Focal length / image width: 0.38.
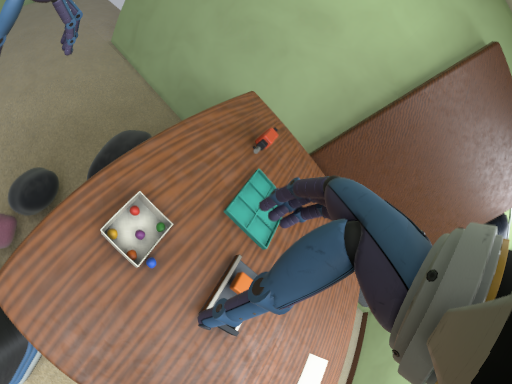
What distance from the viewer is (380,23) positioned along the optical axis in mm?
608

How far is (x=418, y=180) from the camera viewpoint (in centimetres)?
90.0

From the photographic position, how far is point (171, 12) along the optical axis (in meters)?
0.956

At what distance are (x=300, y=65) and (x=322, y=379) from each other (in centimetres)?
159.8

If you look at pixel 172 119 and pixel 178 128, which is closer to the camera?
pixel 178 128

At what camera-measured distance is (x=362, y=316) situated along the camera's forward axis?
90.27 inches

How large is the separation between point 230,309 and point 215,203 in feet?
1.531

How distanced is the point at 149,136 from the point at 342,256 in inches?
51.29

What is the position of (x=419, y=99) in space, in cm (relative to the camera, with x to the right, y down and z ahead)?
(83.1, -47.0, 66.3)

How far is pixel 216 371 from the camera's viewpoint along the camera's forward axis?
0.338m

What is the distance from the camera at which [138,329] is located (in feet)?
0.948

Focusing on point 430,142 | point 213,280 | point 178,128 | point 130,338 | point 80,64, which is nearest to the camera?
point 130,338

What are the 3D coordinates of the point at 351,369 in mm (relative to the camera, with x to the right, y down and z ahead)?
(1322, 2456, 1657)

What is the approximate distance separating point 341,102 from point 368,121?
8.76 inches

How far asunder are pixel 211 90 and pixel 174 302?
4.540ft

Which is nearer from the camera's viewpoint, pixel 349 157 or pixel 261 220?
pixel 261 220

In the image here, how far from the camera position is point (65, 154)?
82.0cm

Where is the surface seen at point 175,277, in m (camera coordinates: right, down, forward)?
(-0.189, 0.200, 0.400)

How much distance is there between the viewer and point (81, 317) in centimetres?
21.8

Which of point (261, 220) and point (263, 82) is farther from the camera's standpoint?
point (263, 82)

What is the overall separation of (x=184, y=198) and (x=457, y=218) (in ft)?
5.550

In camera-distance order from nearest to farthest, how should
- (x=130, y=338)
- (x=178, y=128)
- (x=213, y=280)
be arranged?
(x=130, y=338)
(x=213, y=280)
(x=178, y=128)

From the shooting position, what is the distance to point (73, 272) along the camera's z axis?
248 mm
